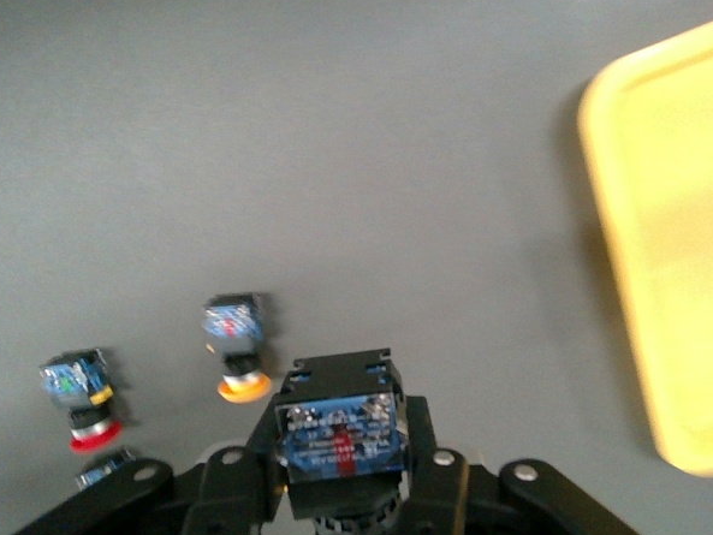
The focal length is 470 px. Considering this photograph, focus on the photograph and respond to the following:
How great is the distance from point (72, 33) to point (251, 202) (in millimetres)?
164

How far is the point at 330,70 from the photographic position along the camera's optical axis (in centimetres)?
31.6

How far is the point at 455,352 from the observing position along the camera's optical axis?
0.375 meters

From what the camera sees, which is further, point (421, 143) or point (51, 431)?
point (51, 431)

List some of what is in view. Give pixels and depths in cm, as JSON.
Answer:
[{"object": "yellow button", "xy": [245, 390], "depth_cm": 36.6}]

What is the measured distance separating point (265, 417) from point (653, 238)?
1.043 ft

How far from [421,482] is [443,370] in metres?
0.283

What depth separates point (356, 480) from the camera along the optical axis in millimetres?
133

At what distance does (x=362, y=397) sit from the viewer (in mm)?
129

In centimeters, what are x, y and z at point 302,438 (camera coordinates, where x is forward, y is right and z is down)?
(12.9, -1.5, 4.7)

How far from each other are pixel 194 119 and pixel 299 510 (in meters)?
0.283

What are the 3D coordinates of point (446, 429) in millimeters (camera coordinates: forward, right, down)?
(398, 78, 140)

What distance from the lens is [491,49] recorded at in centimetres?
30.5

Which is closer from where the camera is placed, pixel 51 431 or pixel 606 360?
pixel 606 360

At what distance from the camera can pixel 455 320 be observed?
0.367 meters

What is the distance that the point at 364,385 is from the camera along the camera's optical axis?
0.135 meters

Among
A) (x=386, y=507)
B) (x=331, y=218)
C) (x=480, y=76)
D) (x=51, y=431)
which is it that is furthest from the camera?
(x=51, y=431)

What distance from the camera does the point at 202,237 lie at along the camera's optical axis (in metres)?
0.359
